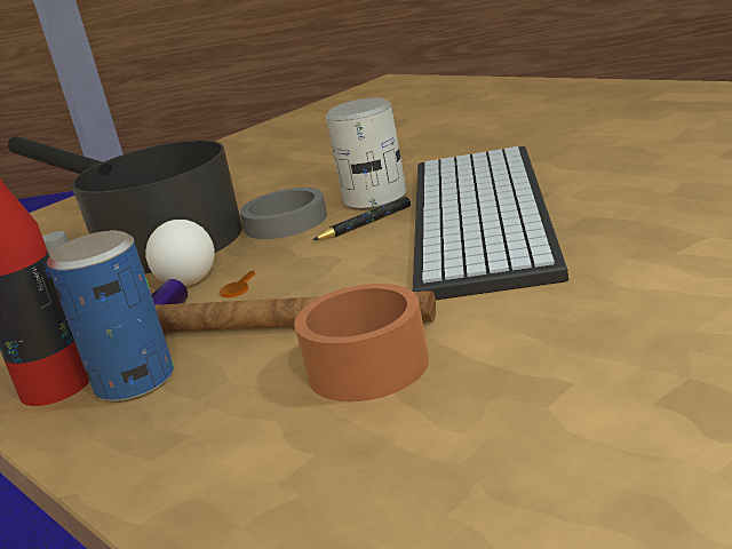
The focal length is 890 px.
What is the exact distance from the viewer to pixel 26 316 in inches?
27.20

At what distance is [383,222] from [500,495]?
1.583 ft

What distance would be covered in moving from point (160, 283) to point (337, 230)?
19.1 cm

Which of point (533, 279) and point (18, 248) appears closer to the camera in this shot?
point (18, 248)

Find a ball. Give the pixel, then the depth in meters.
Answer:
[180,252], 0.856 meters

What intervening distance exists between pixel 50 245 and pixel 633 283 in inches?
23.56

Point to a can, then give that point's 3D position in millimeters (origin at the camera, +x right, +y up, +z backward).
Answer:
[366,153], at (1, 131, -970)

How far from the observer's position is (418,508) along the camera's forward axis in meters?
0.517

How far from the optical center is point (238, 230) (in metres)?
1.005

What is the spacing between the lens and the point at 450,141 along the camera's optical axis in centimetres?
118.9

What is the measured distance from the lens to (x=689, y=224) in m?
0.803

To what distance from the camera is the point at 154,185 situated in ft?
2.991

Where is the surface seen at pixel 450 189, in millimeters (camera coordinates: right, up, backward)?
(90, 92, -961)

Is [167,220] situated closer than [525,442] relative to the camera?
No

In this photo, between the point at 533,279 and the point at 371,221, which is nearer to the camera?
the point at 533,279

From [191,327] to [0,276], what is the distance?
6.68 inches

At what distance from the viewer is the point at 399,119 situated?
1.345 metres

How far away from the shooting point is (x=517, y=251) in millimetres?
780

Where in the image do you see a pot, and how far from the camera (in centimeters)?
[152,201], 91.7 centimeters

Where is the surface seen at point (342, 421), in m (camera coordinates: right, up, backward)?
(-0.016, -0.101, -0.616)
